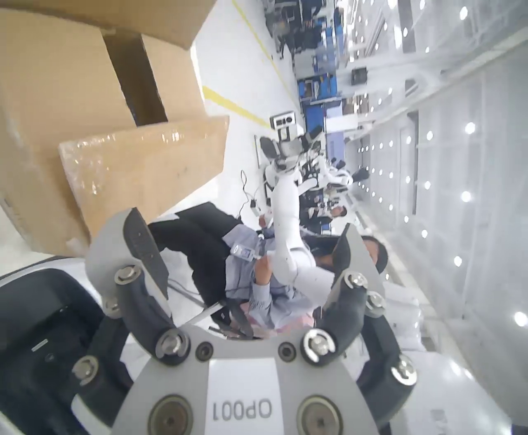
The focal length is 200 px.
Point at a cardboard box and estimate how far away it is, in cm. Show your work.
Pixel: (147, 168)
Endpoints: (142, 126), (163, 212)
Size in pixels = √((163 - 142)² + (212 - 126)²) = 89 px
True size ≈ 11.7 cm
Depth = focal length · true size / size in pixels = 200 · 11.7 / 89 = 26.3 cm
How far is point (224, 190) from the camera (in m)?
2.133
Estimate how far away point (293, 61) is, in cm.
635.8
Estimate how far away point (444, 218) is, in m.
5.500
